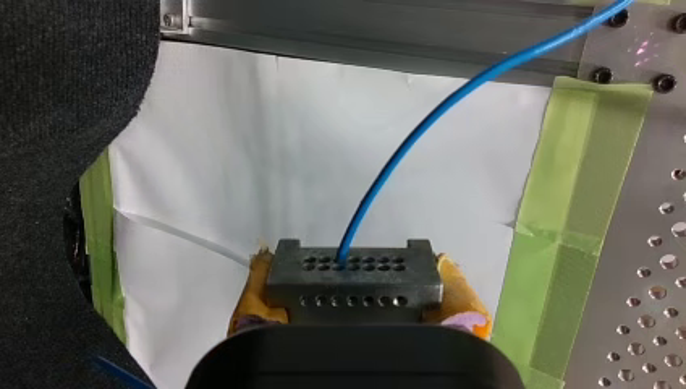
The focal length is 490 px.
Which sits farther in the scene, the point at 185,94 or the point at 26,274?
the point at 26,274

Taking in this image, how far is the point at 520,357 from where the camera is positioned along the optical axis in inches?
13.23

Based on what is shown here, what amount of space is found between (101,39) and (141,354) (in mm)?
354

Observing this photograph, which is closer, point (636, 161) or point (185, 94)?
point (636, 161)

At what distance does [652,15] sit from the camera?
25.0 cm

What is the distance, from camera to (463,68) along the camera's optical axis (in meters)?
0.303

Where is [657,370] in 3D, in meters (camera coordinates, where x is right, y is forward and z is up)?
(0.192, 0.299, -0.099)

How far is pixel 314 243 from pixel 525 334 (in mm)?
169

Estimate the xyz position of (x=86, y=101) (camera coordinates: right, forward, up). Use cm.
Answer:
(-18.7, 35.5, 7.7)

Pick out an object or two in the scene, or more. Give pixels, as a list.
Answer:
- connector (356, 273)

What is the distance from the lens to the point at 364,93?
33.3 cm

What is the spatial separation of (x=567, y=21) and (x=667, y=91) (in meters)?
0.064

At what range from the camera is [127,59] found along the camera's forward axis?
14.42 inches

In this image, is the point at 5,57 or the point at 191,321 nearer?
the point at 5,57

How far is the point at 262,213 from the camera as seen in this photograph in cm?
41.1

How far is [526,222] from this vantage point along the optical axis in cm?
30.8

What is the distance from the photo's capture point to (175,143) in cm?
43.1

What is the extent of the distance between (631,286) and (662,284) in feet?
0.052
